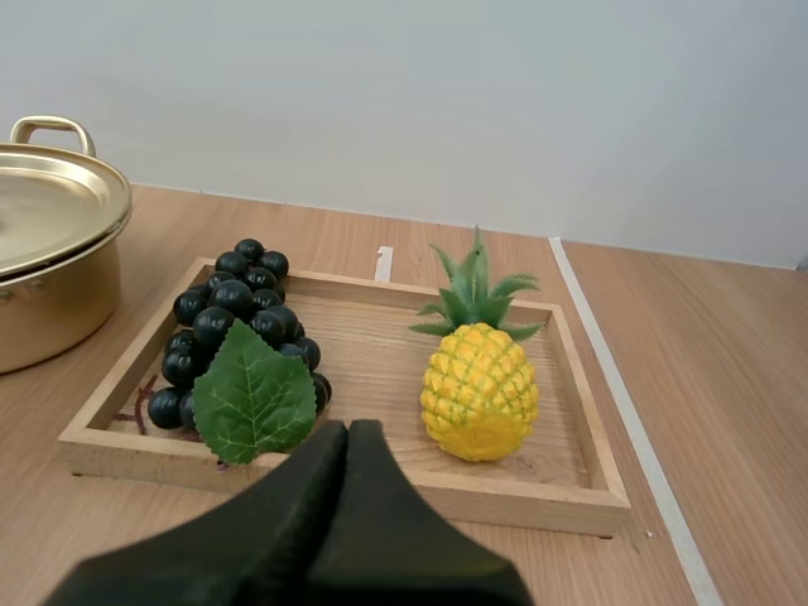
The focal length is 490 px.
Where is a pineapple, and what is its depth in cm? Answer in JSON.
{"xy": [481, 392], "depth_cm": 21.9}
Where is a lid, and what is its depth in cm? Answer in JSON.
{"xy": [63, 198], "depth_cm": 29.2}
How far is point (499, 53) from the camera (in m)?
0.393
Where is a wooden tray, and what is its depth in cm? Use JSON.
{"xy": [559, 485], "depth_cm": 24.8}
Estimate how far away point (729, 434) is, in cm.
30.2
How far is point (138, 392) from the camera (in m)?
0.261
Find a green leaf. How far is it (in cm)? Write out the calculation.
Position in the image: (254, 397)
Opposite edges: (219, 456), (285, 357)
Span in pixels = √((285 - 219)² + (456 - 357)²) = 119 px
Real span ≈ 5.0 cm
Depth = focal length × real span / span in pixels = 490 × 5.0 / 119 = 20.6 cm
